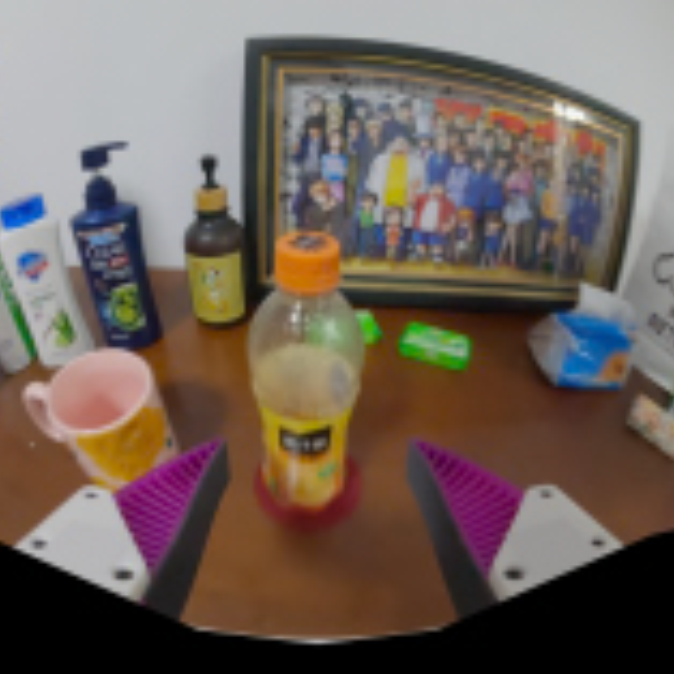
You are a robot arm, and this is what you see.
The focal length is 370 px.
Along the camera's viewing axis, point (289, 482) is 0.249 metres out.
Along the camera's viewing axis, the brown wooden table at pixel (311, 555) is 0.250 metres out.
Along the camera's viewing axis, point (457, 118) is 0.409 metres out.
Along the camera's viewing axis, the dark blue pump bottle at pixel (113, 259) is 0.337 metres out.
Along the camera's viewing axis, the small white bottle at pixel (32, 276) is 0.299 metres out.
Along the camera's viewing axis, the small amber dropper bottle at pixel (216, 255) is 0.393 metres out.
